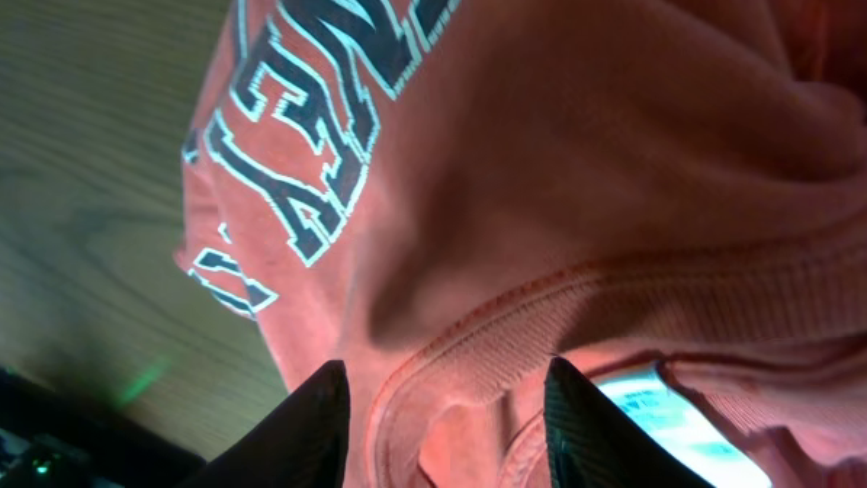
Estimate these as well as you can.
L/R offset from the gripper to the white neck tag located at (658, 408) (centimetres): right by 4.5
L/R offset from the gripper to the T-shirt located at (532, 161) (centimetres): right by 1.6
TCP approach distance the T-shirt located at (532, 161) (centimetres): 1.5
